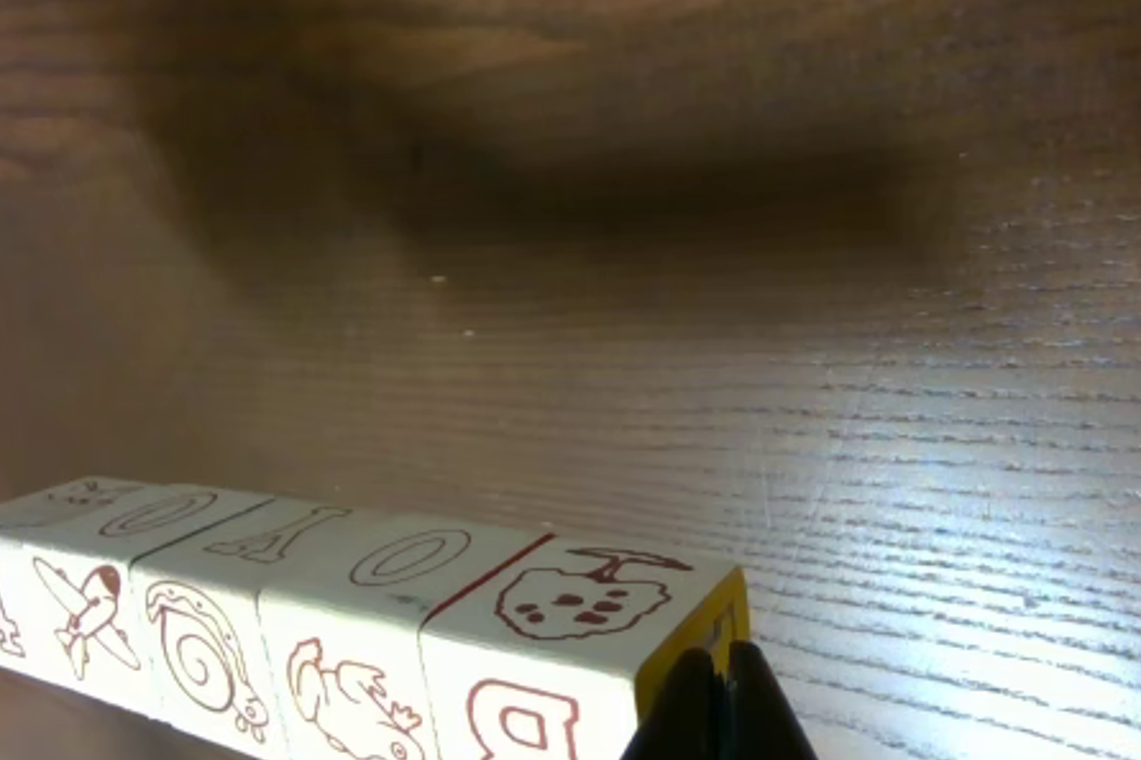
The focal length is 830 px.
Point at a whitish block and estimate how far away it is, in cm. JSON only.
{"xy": [42, 554], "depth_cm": 14.4}
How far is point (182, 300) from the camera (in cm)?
29.1
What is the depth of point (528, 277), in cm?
21.3
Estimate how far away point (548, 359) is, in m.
0.216
